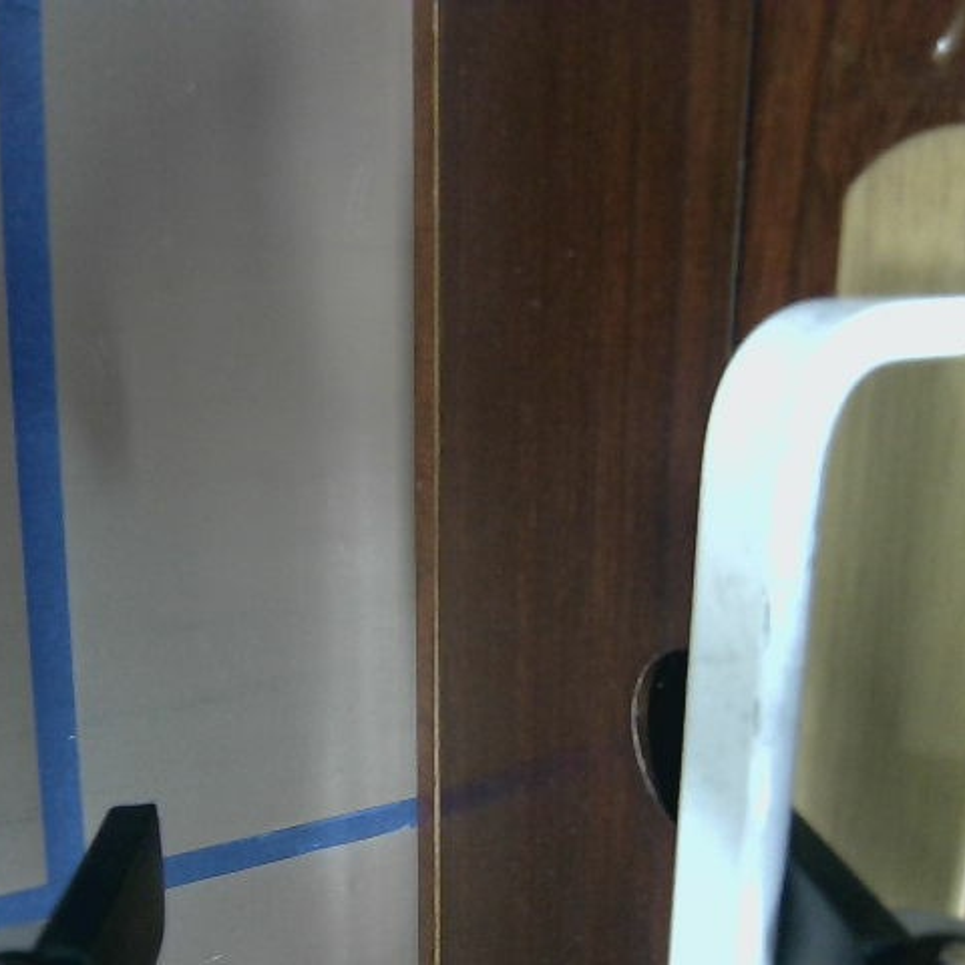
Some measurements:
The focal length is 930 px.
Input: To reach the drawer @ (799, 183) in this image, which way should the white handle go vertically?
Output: up
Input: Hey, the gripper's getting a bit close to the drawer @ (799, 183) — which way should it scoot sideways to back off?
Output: left
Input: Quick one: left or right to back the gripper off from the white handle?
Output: left
